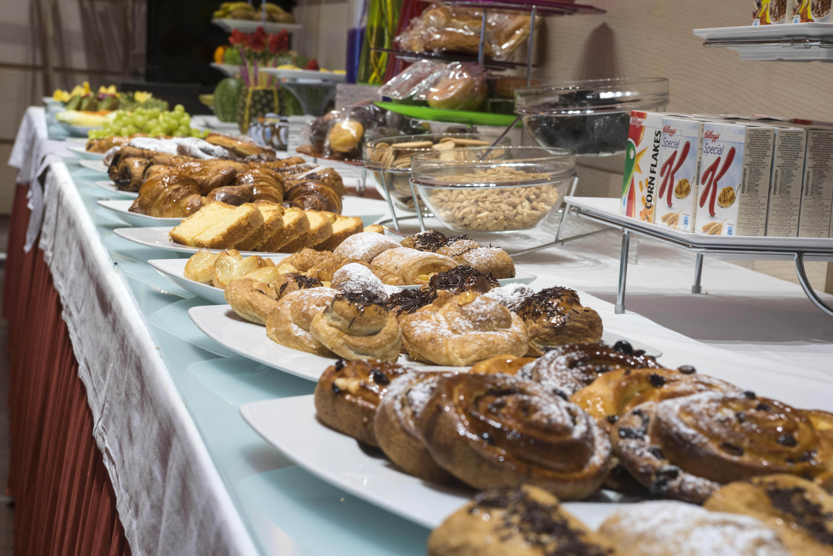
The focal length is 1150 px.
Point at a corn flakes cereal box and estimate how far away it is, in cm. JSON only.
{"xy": [679, 173], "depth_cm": 111.3}
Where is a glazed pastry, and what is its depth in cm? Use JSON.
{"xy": [513, 436], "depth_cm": 73.2}
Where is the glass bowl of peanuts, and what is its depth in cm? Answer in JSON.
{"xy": [495, 186], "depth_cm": 134.9}
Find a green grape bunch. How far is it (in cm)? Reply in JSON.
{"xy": [148, 124], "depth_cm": 219.6}
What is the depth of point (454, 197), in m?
1.384
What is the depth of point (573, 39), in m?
1.959
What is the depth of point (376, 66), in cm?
244.9
